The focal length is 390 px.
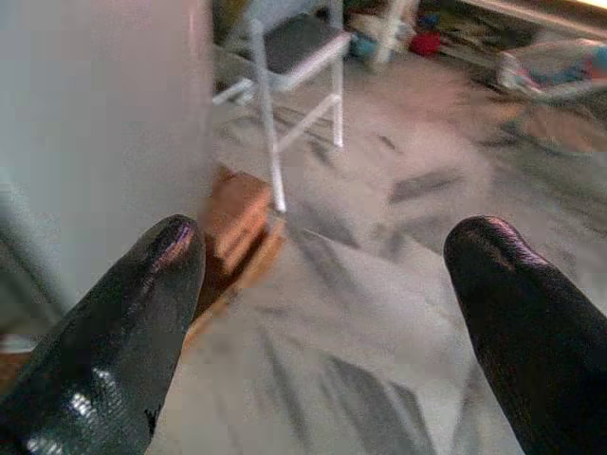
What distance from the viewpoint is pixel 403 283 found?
1.018 meters

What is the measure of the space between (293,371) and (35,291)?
53.6 cm

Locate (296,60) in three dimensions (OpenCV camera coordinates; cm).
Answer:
(-1.6, -39.7, 93.0)

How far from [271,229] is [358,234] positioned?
271 millimetres

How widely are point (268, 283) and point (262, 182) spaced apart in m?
0.253

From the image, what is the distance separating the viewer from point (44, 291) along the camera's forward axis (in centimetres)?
47.7

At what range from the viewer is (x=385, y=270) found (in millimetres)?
1039

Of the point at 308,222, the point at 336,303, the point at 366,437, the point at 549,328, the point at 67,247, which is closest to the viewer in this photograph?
the point at 549,328

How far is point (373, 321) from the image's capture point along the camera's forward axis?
93.3cm

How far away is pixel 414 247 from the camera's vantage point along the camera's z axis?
1110 millimetres

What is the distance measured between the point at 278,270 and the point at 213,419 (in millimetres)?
372

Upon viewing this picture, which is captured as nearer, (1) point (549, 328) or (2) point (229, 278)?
(1) point (549, 328)

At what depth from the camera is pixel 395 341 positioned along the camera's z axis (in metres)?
0.909

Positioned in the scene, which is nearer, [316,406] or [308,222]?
[316,406]

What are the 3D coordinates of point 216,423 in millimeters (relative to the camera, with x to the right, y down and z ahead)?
(-171, 395, 757)

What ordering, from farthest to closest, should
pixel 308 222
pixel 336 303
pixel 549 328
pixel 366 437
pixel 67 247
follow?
pixel 308 222
pixel 336 303
pixel 366 437
pixel 67 247
pixel 549 328

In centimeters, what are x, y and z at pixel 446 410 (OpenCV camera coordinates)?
(30.9, 40.4, 82.5)

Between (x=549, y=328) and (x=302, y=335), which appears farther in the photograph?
(x=302, y=335)

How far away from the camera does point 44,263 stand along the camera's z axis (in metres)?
0.455

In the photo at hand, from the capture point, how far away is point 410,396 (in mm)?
835

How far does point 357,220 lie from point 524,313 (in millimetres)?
1089

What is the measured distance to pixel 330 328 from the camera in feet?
2.980
